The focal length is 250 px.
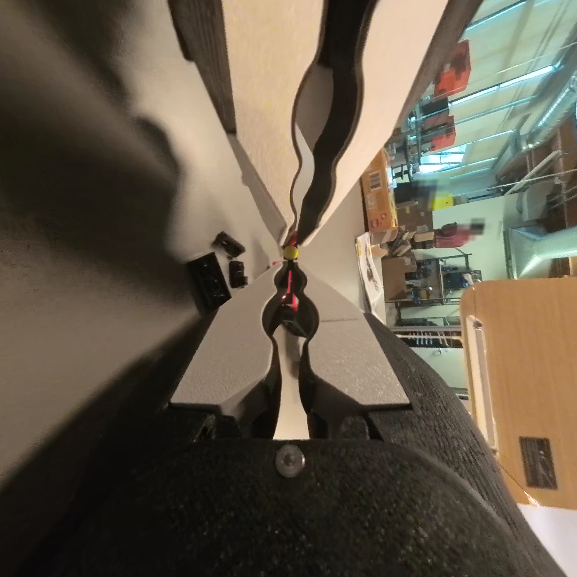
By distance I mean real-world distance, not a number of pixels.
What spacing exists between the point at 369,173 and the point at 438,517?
51.5 centimetres

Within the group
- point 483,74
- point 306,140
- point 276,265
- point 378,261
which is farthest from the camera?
point 483,74

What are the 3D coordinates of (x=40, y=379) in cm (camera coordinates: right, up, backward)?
(-7.1, -2.6, -7.3)

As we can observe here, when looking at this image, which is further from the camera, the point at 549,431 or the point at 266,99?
the point at 549,431

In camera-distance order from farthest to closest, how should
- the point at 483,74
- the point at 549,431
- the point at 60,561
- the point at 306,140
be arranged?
1. the point at 483,74
2. the point at 549,431
3. the point at 306,140
4. the point at 60,561

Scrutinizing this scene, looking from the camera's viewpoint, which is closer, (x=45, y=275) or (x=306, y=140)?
(x=45, y=275)

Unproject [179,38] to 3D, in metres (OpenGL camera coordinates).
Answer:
(-0.031, 0.072, -0.073)

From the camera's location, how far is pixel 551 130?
13.145ft

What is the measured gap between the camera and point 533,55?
350.7cm

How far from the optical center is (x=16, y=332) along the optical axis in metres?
0.069

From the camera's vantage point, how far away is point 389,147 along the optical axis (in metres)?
4.374

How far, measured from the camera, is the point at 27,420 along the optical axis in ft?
0.229

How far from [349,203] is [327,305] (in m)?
0.335

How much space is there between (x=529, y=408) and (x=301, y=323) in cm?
49.2

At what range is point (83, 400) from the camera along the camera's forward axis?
81mm

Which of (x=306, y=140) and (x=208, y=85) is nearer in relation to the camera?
(x=208, y=85)

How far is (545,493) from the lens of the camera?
366 millimetres

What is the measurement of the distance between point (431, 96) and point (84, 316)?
446.8 centimetres

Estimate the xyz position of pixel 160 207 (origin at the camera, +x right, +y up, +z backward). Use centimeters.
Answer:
(-5.6, 3.6, -11.0)

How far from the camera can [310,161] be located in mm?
271

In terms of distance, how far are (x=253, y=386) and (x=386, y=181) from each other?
49.6 cm

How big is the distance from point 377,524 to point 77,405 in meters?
0.090

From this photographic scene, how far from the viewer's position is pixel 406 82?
0.082 m
